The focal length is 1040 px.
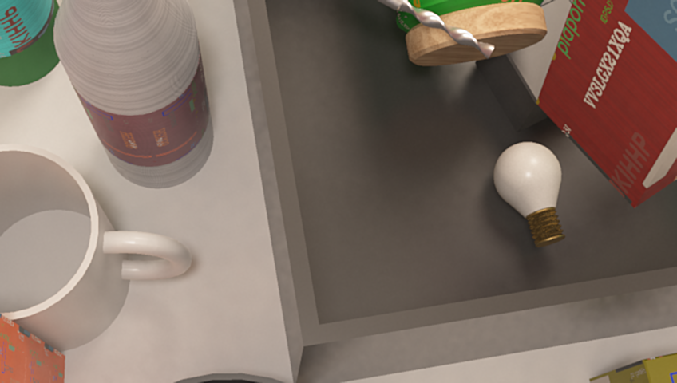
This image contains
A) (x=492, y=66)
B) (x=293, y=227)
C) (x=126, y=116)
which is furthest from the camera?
(x=492, y=66)

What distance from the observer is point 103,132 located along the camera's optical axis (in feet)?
1.620

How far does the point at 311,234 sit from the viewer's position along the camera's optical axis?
0.562 m

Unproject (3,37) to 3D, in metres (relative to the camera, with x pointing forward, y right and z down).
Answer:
(0.520, -0.168, -0.077)

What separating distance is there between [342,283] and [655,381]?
17.0 centimetres

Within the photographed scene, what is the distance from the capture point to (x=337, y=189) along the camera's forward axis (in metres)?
0.570

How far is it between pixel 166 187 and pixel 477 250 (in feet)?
0.566

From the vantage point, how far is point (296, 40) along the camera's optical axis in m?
0.593

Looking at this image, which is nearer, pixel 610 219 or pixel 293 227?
pixel 293 227

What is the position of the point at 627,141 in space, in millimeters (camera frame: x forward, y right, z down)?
(408, 114, -20)

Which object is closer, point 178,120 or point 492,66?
point 178,120

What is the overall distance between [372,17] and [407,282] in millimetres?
157

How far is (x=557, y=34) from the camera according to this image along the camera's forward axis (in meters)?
0.551

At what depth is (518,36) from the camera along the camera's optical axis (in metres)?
0.497

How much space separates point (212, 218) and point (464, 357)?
0.505 ft

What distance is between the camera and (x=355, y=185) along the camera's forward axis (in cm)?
57.1

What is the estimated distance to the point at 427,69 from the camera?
59.3 cm

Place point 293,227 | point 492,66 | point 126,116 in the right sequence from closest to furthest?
1. point 293,227
2. point 126,116
3. point 492,66

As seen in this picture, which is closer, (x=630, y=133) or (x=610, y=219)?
(x=630, y=133)

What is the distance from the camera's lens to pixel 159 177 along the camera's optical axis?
0.548m

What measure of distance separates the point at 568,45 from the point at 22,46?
28.6cm

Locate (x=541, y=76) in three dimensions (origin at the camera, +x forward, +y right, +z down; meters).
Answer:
(0.544, 0.106, -0.060)

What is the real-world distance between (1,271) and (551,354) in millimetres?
294
